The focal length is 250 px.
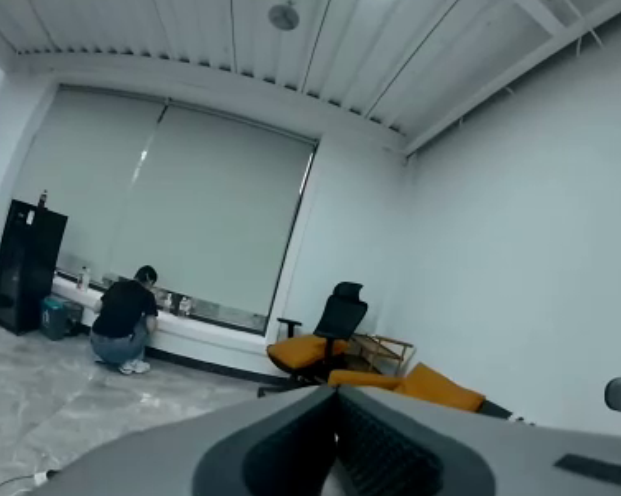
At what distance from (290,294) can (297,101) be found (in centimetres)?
198.9

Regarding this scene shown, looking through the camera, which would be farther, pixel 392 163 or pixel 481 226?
pixel 392 163

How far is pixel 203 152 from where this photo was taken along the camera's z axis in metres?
2.470

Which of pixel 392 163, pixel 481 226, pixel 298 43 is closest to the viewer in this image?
pixel 481 226

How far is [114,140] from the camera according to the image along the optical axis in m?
2.298

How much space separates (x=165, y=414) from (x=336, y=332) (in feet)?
4.736

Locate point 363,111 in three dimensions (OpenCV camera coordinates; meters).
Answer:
(0.544, -1.474, 2.467)

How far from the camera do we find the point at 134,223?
2.284 meters

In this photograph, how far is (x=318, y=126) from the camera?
2482 mm

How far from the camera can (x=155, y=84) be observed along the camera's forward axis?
2196 mm

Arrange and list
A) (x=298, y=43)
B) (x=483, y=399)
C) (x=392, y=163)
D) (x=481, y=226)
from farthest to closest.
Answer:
(x=392, y=163) > (x=298, y=43) > (x=481, y=226) > (x=483, y=399)

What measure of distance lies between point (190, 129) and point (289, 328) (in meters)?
2.324

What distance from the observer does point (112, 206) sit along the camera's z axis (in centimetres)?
225.2

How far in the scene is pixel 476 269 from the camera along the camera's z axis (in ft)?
4.586

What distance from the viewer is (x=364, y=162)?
2.607 m

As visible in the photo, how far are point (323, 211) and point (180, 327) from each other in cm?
178.9

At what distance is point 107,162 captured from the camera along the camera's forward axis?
2271 millimetres

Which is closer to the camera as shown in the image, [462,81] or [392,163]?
[462,81]

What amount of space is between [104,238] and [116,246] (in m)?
0.169

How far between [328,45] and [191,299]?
260.6cm

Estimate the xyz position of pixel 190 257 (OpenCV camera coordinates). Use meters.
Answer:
(-1.195, 0.087, 2.359)

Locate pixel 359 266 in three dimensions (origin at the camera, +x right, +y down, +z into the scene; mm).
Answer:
(501, 182, 2480)
